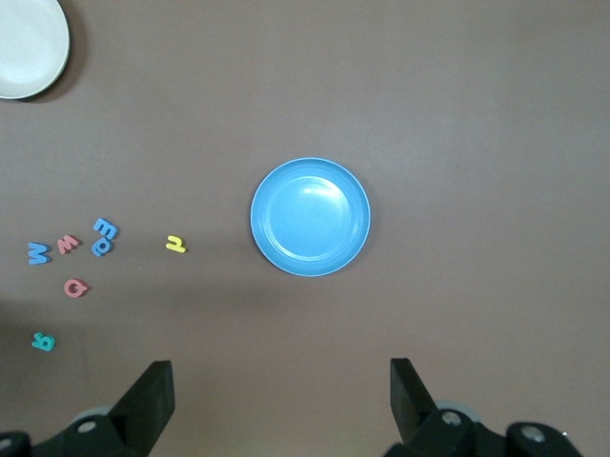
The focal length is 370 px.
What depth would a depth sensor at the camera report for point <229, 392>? 26.5 inches
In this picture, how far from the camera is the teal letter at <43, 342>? 25.9 inches
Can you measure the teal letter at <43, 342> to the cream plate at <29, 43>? 20.3 inches
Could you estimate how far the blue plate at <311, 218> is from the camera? 24.8 inches
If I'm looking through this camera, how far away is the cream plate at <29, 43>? 23.8 inches
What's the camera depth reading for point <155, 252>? 25.3 inches
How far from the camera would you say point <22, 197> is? 25.0 inches
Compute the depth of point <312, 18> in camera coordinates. 23.6 inches
